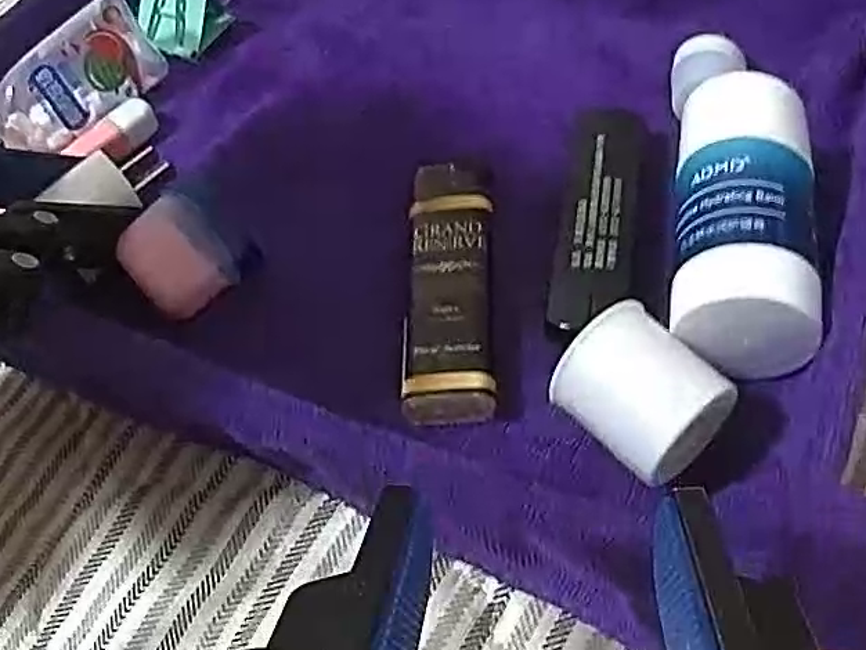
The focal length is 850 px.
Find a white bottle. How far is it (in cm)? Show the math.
Pixel: (744, 194)
Edges: (674, 208), (814, 208)
Apparent span = 814 - 674 = 140 px
True span ~ 3.4 cm
Depth = focal length * true span / apparent span = 850 * 3.4 / 140 = 20.6 cm
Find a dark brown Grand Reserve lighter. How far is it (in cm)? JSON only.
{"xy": [453, 212], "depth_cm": 23.0}
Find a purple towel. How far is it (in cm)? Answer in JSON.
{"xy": [406, 31], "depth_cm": 29.7}
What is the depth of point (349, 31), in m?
0.30
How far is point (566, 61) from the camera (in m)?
0.28
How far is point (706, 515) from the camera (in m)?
0.11
